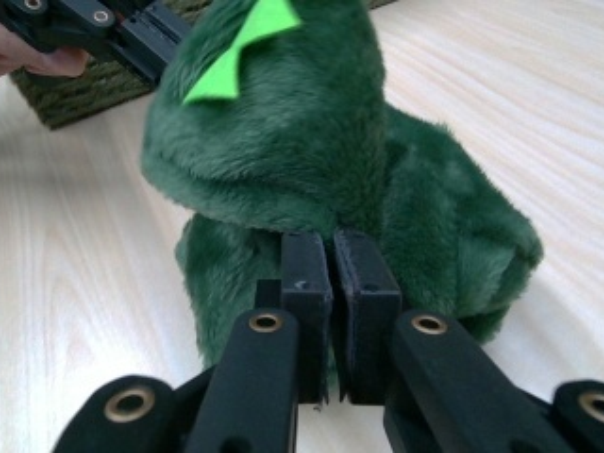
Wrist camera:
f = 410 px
the surface at 453,185 distance to camera: 0.124 meters.
depth to the fur seen at 299,142: 0.089 meters.
depth at the surface at 83,176: 0.272 meters.
more remote of the surface at 493,393 and the surface at 316,193: The surface at 316,193.
the surface at 8,161 distance from viewpoint: 0.293 meters.
nearer of the surface at 587,102 and the surface at 533,382: The surface at 533,382.
distance from the surface at 587,102 to the fur seen at 299,142: 0.263 meters.
